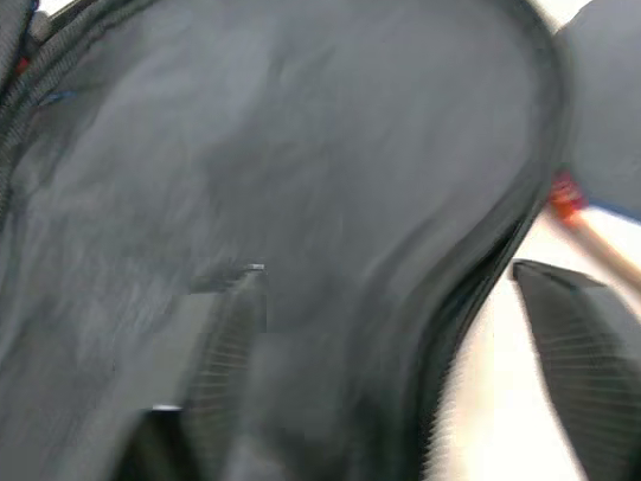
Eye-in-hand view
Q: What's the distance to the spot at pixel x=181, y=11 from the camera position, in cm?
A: 21.7
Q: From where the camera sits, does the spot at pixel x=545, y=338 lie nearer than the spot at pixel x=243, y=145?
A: yes
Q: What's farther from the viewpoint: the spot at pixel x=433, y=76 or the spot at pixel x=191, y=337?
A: spot at pixel x=433, y=76
